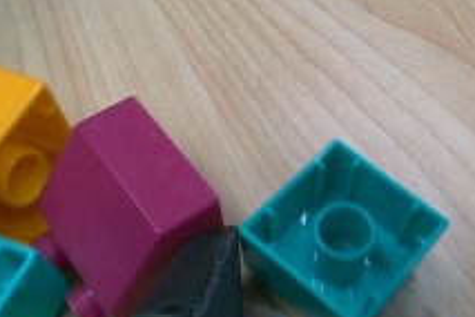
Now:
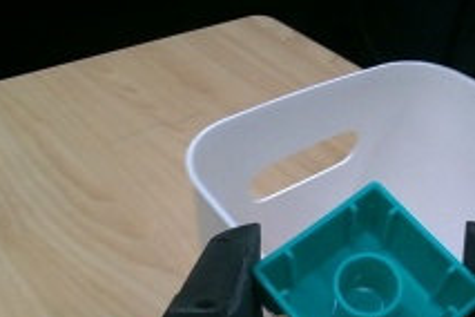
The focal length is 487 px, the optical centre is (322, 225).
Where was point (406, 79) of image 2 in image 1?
out of view
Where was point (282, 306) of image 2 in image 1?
on the gripper
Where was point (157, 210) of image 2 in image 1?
out of view
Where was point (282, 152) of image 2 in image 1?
out of view
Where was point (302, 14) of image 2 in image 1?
out of view
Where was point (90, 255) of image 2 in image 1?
out of view
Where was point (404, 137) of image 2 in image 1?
out of view
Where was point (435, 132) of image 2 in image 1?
out of view
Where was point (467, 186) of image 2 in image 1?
out of view
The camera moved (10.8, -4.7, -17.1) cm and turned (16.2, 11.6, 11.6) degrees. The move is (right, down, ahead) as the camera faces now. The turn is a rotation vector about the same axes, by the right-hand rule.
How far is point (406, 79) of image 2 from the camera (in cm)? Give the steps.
In image 1: out of view, so can't triangulate
Depth by eye ≈ 29.0 cm
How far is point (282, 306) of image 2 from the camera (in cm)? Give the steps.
In image 1: it moves with the camera, so can't triangulate
Depth by eye ≈ 8.7 cm
